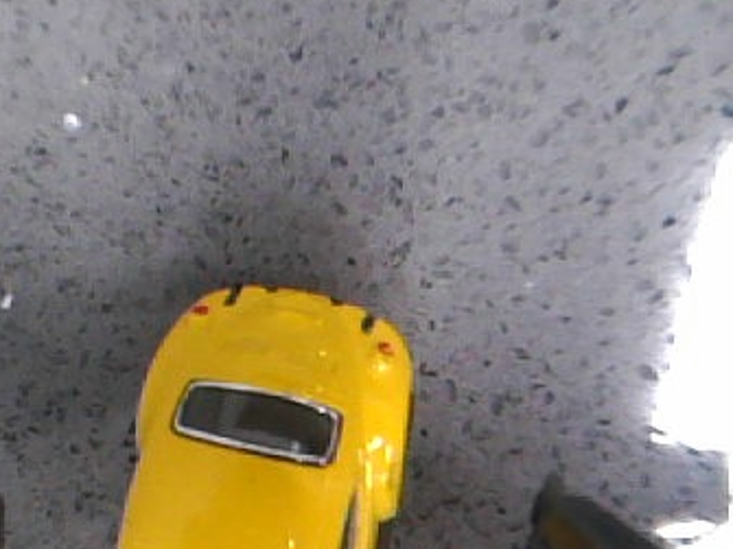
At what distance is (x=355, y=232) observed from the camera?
200mm

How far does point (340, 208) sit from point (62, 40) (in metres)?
0.065

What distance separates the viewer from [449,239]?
0.651 ft

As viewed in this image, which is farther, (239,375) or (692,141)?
(692,141)

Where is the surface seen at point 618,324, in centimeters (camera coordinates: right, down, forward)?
(4.4, 0.9, 19.5)

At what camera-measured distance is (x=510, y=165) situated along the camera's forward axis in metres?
0.198

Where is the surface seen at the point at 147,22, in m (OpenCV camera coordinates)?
(-0.042, -0.048, 0.206)

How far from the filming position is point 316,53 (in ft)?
0.664

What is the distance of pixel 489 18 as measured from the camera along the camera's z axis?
199 millimetres

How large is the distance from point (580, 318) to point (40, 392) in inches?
4.07

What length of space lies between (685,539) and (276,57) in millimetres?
113

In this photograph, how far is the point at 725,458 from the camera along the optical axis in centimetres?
19.2

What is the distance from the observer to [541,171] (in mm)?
197

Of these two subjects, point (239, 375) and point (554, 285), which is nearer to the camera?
point (239, 375)

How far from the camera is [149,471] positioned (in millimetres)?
168

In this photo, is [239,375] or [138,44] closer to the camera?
[239,375]

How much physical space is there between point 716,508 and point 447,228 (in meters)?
0.067

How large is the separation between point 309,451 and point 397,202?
5.5 centimetres

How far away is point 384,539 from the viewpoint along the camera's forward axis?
19.3 centimetres

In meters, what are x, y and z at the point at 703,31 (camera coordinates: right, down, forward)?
(0.057, -0.041, 0.196)

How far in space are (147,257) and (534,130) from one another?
0.075 metres
